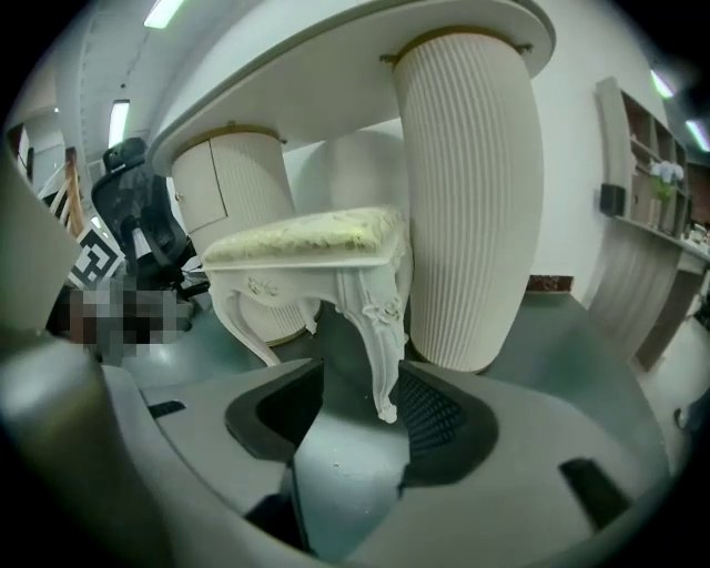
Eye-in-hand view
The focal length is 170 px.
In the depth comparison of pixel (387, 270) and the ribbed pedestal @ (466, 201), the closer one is pixel (387, 270).
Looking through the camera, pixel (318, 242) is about 15.8 cm away.
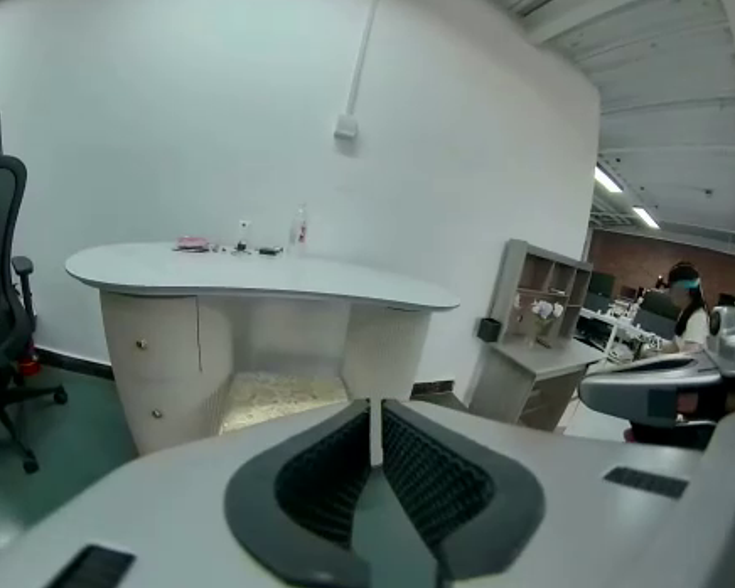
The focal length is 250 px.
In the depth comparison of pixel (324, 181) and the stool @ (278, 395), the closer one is the stool @ (278, 395).
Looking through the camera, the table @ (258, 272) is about 69.0 cm away.
